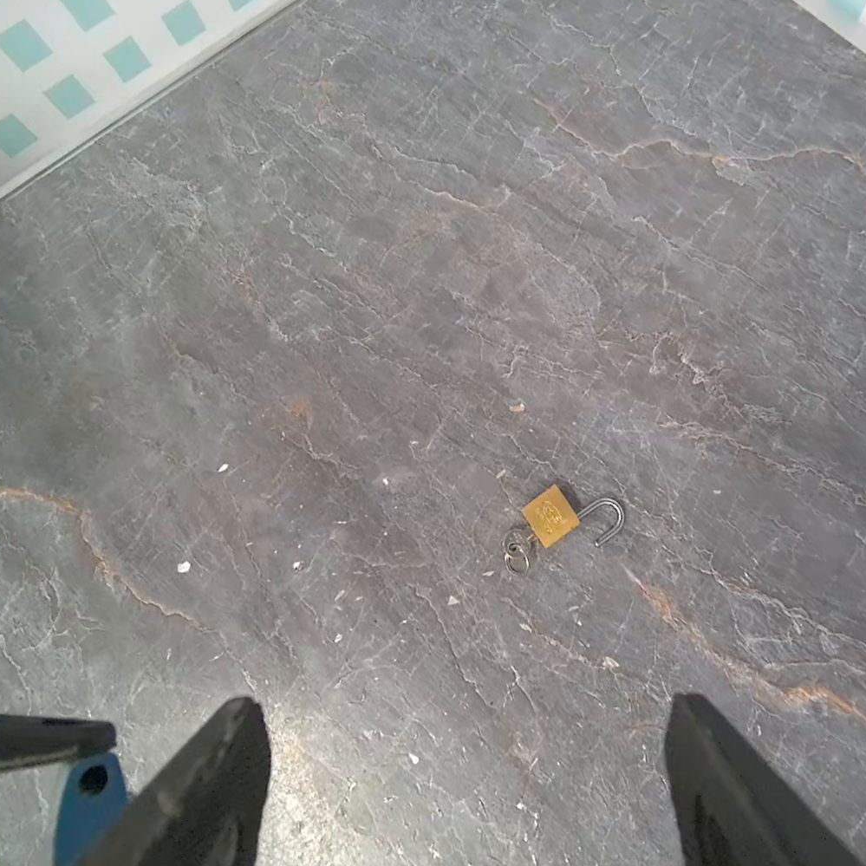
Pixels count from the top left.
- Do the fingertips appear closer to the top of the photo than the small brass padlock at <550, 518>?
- nope
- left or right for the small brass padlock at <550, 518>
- right
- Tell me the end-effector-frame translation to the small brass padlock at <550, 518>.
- 51 mm right / 109 mm down / 201 mm forward
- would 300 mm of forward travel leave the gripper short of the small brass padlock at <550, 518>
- nope
